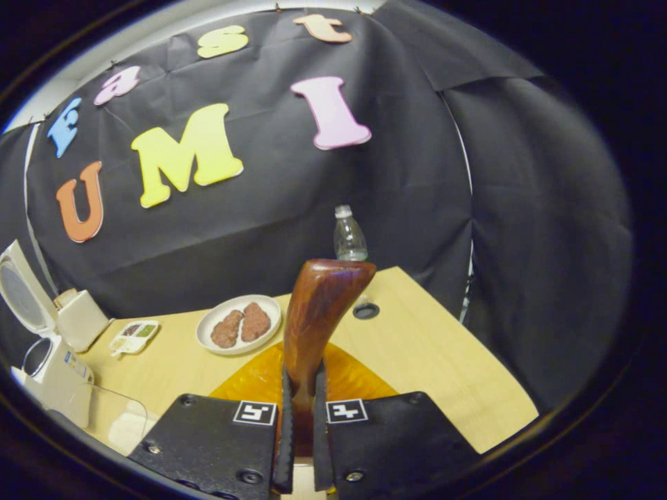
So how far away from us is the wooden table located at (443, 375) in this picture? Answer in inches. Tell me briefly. Approximately 9.6 inches.
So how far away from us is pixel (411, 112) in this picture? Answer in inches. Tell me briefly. Approximately 22.0 inches.
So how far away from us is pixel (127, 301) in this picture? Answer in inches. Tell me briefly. Approximately 20.8 inches.
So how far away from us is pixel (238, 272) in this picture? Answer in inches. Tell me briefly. Approximately 24.6 inches.
